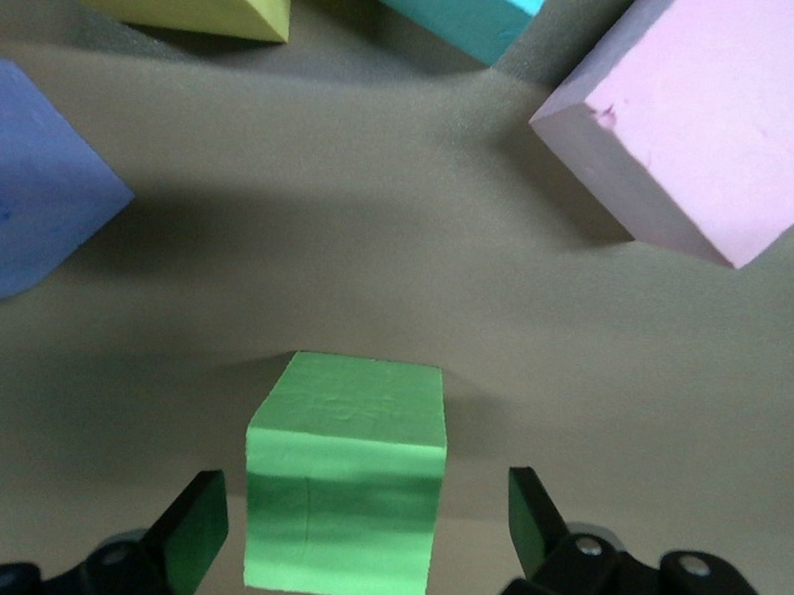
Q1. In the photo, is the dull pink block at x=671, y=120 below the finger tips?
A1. No.

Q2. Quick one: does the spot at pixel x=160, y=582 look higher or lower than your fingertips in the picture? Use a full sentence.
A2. In the picture, the spot at pixel x=160, y=582 appears lower than the fingertips.

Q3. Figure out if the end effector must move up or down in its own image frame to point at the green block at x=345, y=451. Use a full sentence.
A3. In the wrist camera frame, the gripper points at the green block at x=345, y=451 by going up.

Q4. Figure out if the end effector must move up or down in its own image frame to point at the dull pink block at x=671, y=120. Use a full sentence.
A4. In the wrist camera frame, the gripper points at the dull pink block at x=671, y=120 by going up.

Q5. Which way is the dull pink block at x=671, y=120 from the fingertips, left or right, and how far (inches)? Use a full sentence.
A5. Seen from the wrist camera, the dull pink block at x=671, y=120 is offset from the fingertips by 3.0 inches right.

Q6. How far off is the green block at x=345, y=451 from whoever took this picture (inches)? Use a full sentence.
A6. The camera is separated from the green block at x=345, y=451 by 5.5 inches.

